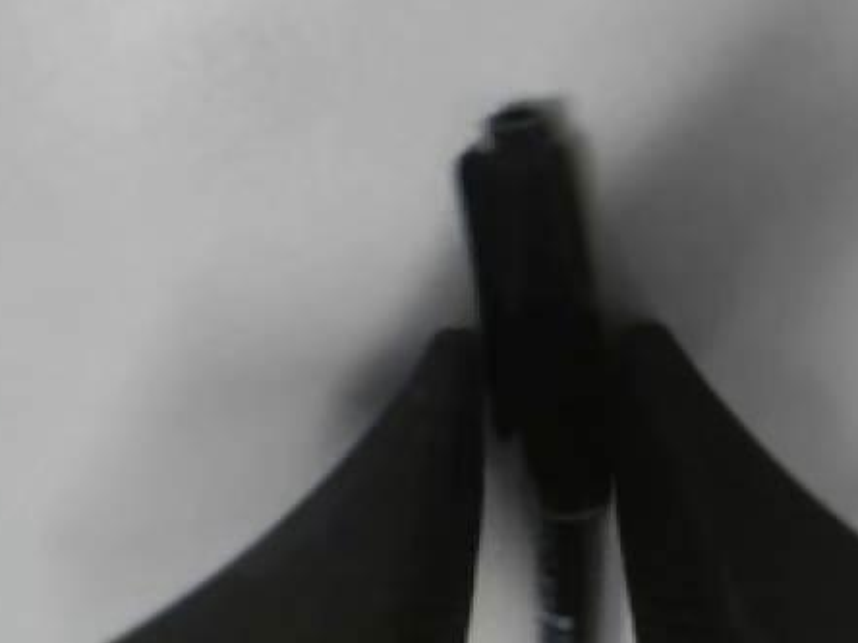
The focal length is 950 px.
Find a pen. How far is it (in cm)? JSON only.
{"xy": [528, 242], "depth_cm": 10.8}
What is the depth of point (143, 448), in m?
0.124
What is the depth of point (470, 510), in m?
0.105
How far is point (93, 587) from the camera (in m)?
0.134
